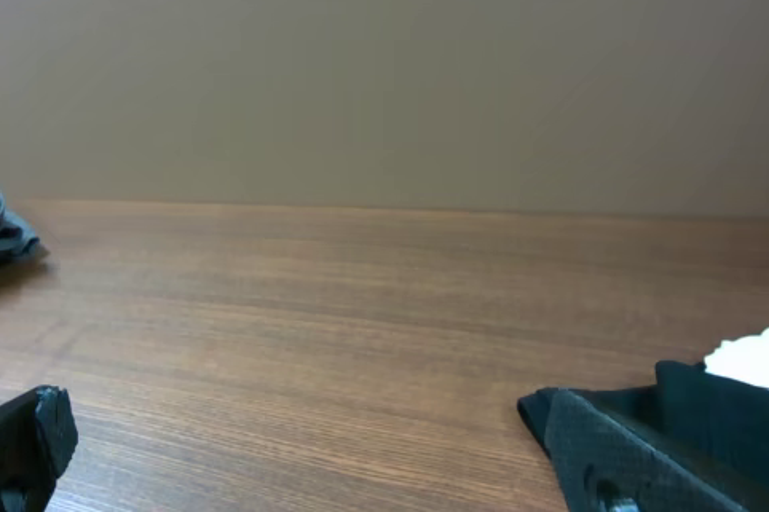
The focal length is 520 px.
Input: What distance is the black cloth at <757, 429> from the robot's fingertips (centimeters)? Tell me briefly.
Output: Something like 30.4 cm.
